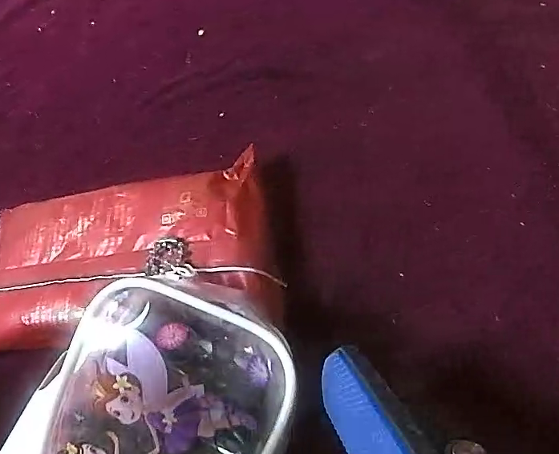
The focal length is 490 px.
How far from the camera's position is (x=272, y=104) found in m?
0.225

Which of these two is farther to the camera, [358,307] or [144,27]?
[144,27]

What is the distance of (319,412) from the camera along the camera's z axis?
0.523 feet

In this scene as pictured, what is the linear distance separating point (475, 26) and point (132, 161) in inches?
7.08

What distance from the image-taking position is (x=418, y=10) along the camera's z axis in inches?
8.32

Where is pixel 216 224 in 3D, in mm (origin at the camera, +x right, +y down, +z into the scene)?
(-23, -1, 178)

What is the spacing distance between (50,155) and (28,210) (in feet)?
0.183

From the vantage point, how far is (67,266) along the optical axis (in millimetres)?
195

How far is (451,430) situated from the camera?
0.466 ft

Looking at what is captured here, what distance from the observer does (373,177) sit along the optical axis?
0.625ft

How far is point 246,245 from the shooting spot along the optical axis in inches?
6.91

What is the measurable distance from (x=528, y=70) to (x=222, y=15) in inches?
6.77

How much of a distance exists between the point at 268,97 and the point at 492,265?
127mm

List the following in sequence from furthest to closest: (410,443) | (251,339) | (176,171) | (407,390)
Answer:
1. (176,171)
2. (407,390)
3. (251,339)
4. (410,443)

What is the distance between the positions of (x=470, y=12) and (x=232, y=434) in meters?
0.195

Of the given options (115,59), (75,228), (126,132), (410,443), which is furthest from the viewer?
(115,59)

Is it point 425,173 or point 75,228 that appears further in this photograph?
point 75,228

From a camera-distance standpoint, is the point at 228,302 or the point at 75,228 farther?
the point at 75,228

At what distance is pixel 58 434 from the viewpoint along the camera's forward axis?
133 mm

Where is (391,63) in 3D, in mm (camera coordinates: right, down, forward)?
(53, -70, 208)

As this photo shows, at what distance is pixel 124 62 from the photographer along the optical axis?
28.3 centimetres

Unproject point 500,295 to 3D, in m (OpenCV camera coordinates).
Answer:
(0.076, 0.023, 0.154)

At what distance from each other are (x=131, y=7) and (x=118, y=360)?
0.266m
